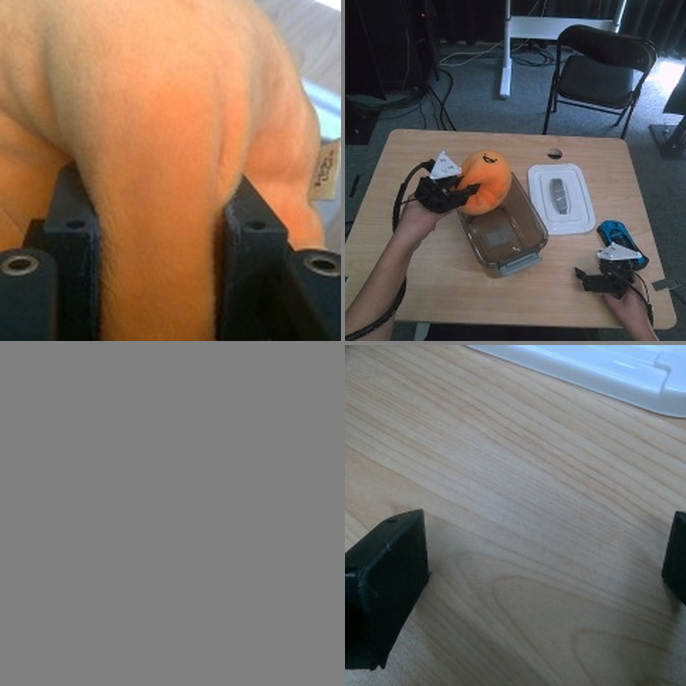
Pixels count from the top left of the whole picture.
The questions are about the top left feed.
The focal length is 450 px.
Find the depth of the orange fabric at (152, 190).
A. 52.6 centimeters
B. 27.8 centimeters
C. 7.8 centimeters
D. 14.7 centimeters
C.
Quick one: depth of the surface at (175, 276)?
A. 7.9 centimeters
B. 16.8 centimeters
A.
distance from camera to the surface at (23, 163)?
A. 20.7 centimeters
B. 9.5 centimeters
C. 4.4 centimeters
B.
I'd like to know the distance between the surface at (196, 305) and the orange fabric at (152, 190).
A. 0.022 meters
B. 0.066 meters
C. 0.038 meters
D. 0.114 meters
A.
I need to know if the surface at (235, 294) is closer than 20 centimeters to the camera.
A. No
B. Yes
B.
